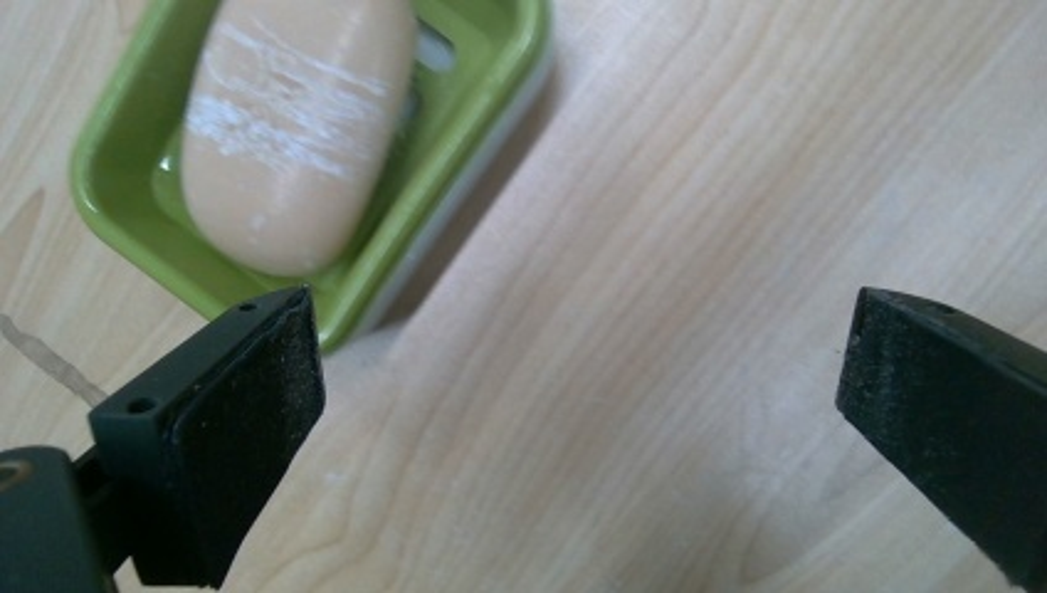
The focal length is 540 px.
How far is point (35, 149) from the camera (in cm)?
18.8
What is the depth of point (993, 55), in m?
0.152
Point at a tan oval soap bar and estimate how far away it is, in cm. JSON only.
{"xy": [307, 60], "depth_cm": 13.4}
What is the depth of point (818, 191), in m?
0.162
